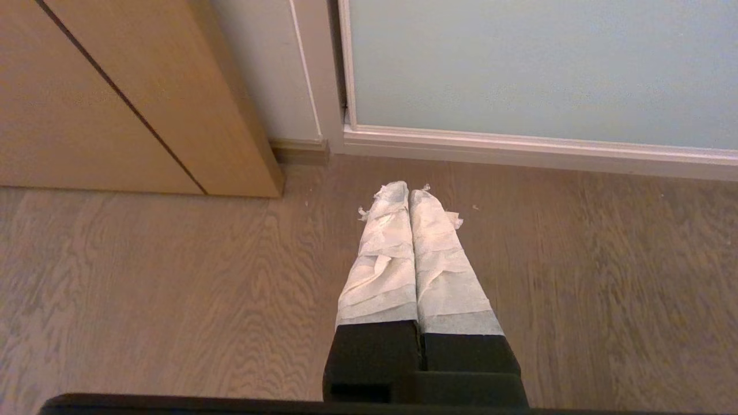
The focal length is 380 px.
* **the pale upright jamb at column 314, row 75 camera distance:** 64.5 centimetres
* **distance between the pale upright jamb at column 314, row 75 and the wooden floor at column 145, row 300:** 53.8 centimetres
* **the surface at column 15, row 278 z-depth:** 74.0 centimetres
